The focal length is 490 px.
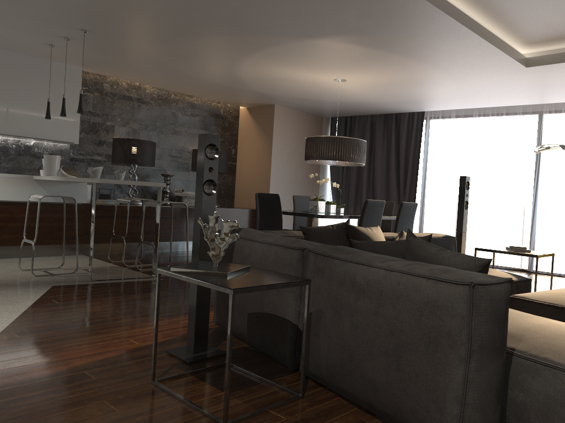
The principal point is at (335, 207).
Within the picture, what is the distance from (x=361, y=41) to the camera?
4.72 metres

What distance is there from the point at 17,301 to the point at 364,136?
6.36 meters

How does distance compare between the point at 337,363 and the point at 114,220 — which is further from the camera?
the point at 114,220

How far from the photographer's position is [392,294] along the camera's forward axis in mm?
2020

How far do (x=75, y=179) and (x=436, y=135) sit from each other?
5652 mm

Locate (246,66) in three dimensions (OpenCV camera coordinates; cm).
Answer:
(-109, -172, 596)

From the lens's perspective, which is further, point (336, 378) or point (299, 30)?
point (299, 30)

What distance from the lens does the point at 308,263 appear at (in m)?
2.53

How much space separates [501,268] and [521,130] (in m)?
2.20

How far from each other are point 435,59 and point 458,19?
1092 mm

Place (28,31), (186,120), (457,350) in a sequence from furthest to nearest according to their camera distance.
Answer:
(186,120), (28,31), (457,350)

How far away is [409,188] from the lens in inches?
335

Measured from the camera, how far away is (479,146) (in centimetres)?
799

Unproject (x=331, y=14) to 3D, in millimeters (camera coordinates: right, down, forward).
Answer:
(-32, -1622, 4092)

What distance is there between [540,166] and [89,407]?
22.6 ft

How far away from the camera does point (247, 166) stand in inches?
343

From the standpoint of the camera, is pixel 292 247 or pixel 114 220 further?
pixel 114 220

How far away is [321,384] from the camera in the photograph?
2.47 m

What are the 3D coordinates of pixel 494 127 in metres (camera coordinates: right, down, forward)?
(2.56, -1.28, 7.84)

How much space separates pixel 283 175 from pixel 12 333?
19.1 feet

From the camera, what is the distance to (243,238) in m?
3.11

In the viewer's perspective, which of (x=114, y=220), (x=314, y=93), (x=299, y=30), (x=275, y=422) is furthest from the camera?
(x=314, y=93)

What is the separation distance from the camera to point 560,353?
6.19 feet
